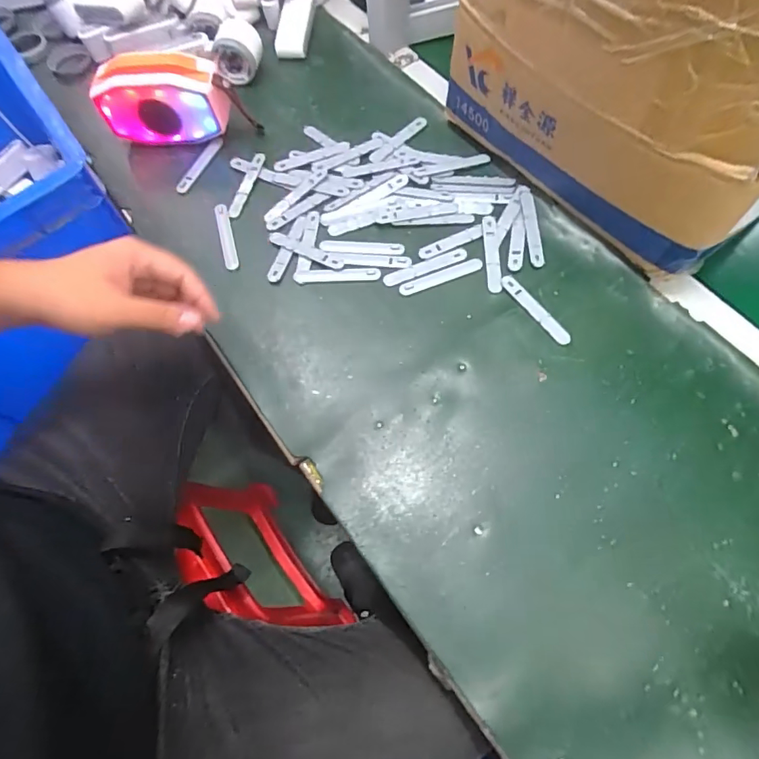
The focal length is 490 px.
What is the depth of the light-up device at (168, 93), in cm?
57.9
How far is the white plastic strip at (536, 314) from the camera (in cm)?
51.0
